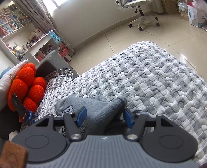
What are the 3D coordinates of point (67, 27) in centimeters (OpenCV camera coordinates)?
(-74.8, -120.6, 161.4)

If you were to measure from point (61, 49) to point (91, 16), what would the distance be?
0.899 meters

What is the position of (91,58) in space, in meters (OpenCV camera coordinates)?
(-0.189, -0.397, 1.377)

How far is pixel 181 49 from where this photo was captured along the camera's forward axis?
2.144ft

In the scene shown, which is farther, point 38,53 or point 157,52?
point 38,53

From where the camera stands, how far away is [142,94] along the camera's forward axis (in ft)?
0.692

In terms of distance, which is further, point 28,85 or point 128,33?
point 128,33

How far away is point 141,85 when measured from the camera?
225mm

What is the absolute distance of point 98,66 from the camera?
398 mm

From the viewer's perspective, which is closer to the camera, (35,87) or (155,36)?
(35,87)

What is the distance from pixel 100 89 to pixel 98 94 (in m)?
0.019

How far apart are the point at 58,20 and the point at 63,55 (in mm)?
806

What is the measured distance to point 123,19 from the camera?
1626 millimetres

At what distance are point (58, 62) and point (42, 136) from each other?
0.716 m

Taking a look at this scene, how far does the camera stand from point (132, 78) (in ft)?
0.842

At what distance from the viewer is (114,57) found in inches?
14.89

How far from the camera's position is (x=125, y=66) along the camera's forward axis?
0.296 metres
